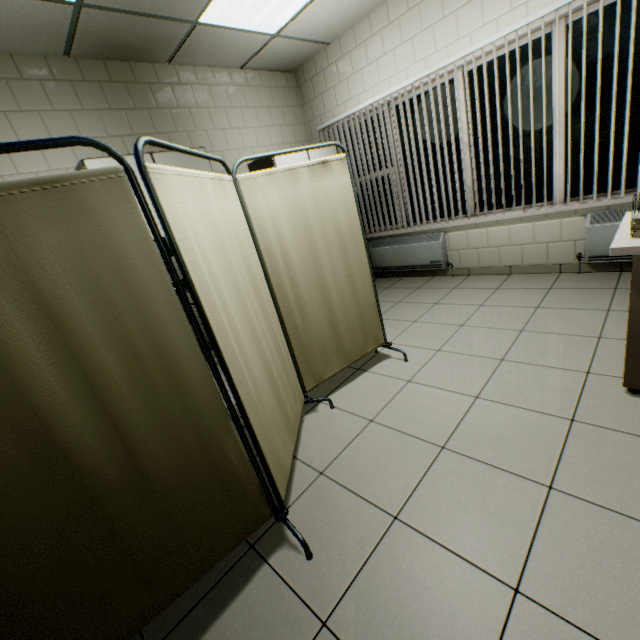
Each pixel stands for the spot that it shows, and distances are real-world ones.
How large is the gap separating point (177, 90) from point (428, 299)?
153 inches

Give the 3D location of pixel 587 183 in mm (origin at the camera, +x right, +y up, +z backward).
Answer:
(2751, 1404, -3291)

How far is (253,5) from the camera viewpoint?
10.1 feet

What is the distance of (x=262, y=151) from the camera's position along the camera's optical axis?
15.1 ft

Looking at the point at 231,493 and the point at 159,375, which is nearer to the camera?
the point at 159,375

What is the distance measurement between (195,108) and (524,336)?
440 cm

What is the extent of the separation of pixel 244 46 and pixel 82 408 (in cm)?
443

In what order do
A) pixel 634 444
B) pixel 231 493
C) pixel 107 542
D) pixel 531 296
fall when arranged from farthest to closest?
pixel 531 296, pixel 634 444, pixel 231 493, pixel 107 542

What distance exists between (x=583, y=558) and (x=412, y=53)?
471 cm

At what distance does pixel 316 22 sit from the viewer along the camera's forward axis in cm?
367

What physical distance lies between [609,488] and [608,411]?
21.1 inches

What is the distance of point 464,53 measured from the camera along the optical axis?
329 centimetres

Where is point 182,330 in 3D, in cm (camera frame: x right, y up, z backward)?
(-50, -4, -115)

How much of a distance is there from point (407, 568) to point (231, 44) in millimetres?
4931

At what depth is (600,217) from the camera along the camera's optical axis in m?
3.15

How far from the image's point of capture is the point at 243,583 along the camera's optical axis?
141cm

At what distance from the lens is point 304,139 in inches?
201

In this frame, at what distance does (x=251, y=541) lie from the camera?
5.18 feet

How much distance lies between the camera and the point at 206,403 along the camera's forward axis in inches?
48.6

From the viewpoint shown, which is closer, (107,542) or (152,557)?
(107,542)

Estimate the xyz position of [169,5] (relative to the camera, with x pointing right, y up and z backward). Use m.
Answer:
(-1.30, 2.71, -2.76)

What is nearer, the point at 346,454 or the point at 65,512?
the point at 65,512

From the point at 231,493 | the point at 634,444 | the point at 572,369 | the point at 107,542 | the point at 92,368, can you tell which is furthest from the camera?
the point at 572,369
